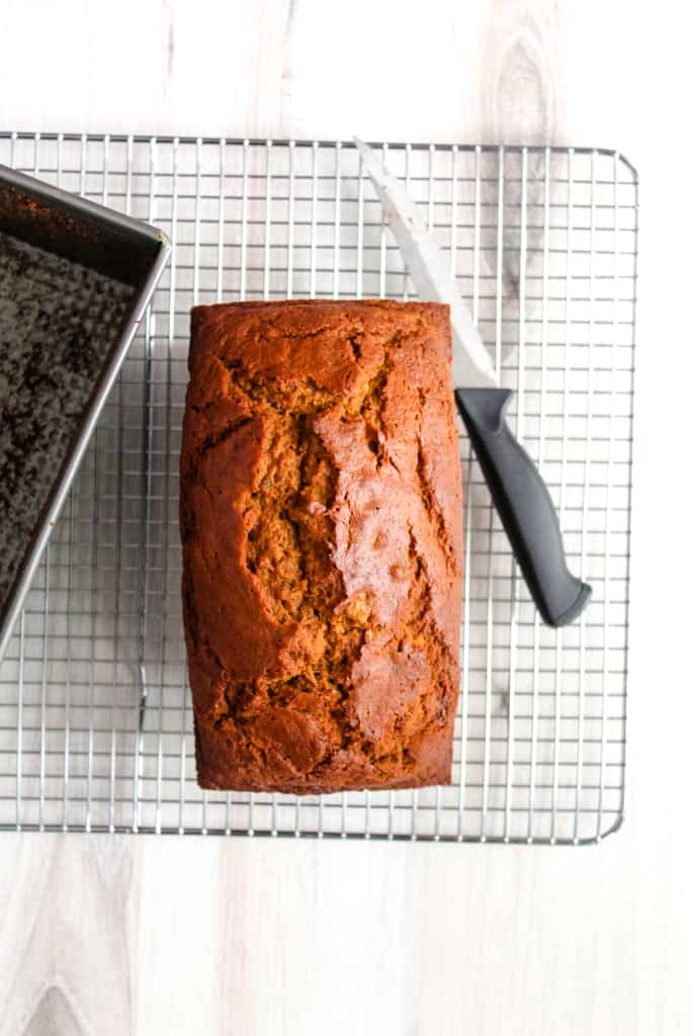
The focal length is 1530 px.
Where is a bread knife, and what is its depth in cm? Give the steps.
Position in the image: (487, 412)
Edge pixels: (354, 138), (570, 618)
Size in pixels = sqrt((570 - 354)^2 + (618 - 138)^2) = 526 px
Real size ≈ 25.3 cm
Depth = focal length * real size / size in pixels = 1530 * 25.3 / 526 = 73.6 cm
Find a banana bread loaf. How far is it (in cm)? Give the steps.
Position in the image: (321, 545)
Edge pixels: (317, 305), (326, 789)
Size in pixels = sqrt((326 - 317)^2 + (789 - 305)^2) = 484 px
Real size ≈ 21.3 cm
Depth = focal length * real size / size in pixels = 1530 * 21.3 / 484 = 67.3 cm
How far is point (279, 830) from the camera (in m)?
0.774
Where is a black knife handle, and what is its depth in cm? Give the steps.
Position in the image: (522, 505)
Edge pixels: (474, 389), (570, 620)
Size in pixels = sqrt((570 - 474)^2 + (620 - 389)^2) = 250 px
Real size ≈ 12.0 cm
Depth = focal length * real size / size in pixels = 1530 * 12.0 / 250 = 73.4 cm
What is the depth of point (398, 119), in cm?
77.8
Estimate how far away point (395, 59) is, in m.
0.778
